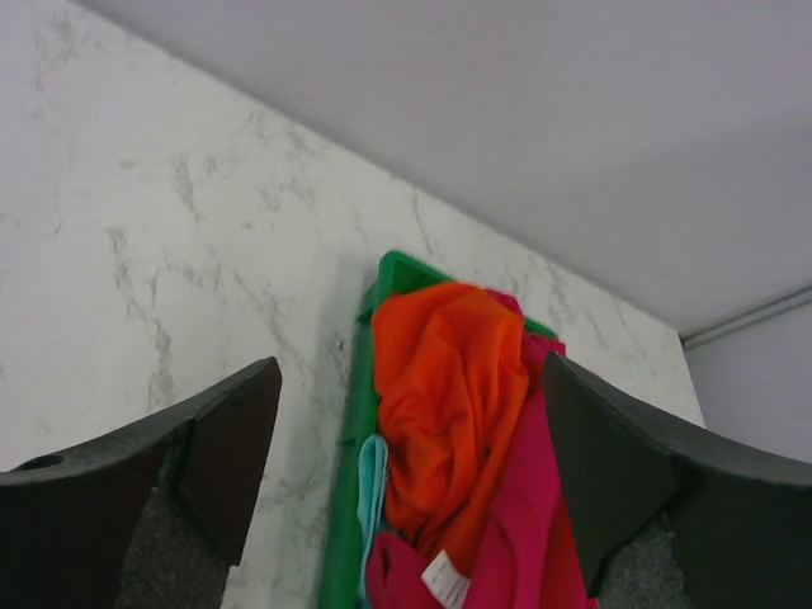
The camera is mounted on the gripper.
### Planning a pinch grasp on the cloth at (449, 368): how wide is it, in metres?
0.100 m

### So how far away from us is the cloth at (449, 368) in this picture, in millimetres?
379 mm

